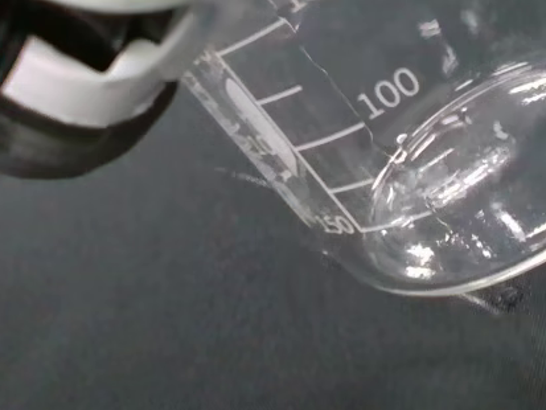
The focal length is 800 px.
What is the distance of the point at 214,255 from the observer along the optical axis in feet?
0.841

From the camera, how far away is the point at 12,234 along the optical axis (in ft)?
1.117

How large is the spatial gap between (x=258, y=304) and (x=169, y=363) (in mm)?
31

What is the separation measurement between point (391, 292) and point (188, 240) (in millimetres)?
88

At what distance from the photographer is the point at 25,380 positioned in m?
0.263

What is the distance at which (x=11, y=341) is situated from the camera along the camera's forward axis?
283 millimetres

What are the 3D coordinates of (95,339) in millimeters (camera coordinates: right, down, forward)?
(-56, 43, 258)

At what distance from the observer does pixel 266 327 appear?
22.1 cm

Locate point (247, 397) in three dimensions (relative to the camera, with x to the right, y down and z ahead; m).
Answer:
(-0.006, 0.049, 0.207)

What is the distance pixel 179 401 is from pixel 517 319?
0.093 m

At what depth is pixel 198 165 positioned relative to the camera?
11.82 inches

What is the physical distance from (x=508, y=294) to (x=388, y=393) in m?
0.036

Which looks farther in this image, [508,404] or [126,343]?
[126,343]

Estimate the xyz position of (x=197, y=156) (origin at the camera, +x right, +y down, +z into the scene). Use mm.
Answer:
(-29, -18, 305)

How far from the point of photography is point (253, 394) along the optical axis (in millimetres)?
206

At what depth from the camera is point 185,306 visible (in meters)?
0.246

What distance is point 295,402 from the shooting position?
197 millimetres

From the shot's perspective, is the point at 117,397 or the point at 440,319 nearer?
the point at 440,319

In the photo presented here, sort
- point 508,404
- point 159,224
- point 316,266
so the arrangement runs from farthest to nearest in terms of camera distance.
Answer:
point 159,224
point 316,266
point 508,404

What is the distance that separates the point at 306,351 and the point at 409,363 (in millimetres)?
30

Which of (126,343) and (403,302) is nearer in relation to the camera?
(403,302)

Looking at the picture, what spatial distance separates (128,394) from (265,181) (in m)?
0.082

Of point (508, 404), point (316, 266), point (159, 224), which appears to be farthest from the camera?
point (159, 224)
